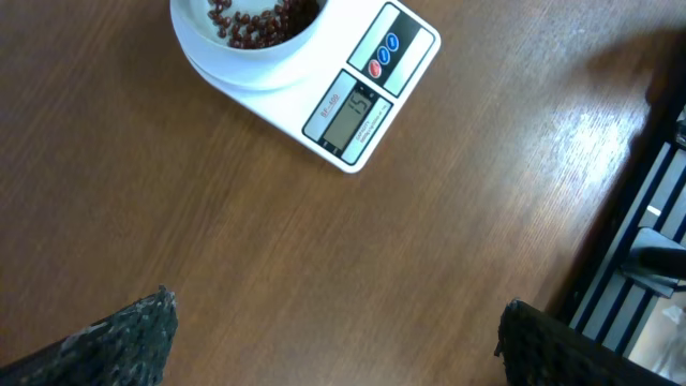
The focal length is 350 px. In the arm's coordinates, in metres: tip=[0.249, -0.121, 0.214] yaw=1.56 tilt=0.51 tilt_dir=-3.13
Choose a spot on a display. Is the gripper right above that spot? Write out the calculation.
Display: at (354, 110)
Where the gripper would land: (344, 244)
Gap right in the picture ≈ 0.007 m
Gap up in the picture ≈ 0.118 m
Picture right, in the arm's axes = (cos(yaw), sin(yaw)) = (cos(1.56), sin(1.56)) = (0.011, 1.000)
Picture up, in the arm's axes = (-sin(yaw), cos(yaw)) = (-1.000, 0.011)
Move = gap right · picture right + gap up · picture up = 0.007 · (0.011, 1.000) + 0.118 · (-1.000, 0.011) = (-0.118, 0.008) m
Target = tip + move = (0.249, -0.121) + (-0.118, 0.008) = (0.131, -0.113) m
Distance to move = √((-0.118)² + 0.008²) = 0.118 m
Lined up (within 0.02 m)? 0.118 ≥ 0.02, so no
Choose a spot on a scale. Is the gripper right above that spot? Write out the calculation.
Scale: at (327, 90)
Where the gripper would land: (344, 244)
Gap right in the picture ≈ -0.016 m
Gap up in the picture ≈ 0.135 m
Picture right, in the arm's axes = (cos(yaw), sin(yaw)) = (cos(1.56), sin(1.56)) = (0.011, 1.000)
Picture up, in the arm's axes = (-sin(yaw), cos(yaw)) = (-1.000, 0.011)
Move = gap right · picture right + gap up · picture up = -0.016 · (0.011, 1.000) + 0.135 · (-1.000, 0.011) = (-0.135, -0.015) m
Target = tip + move = (0.249, -0.121) + (-0.135, -0.015) = (0.114, -0.136) m
Distance to move = √((-0.135)² + (-0.015)²) = 0.136 m
Lined up (within 0.02 m)? 0.136 ≥ 0.02, so no
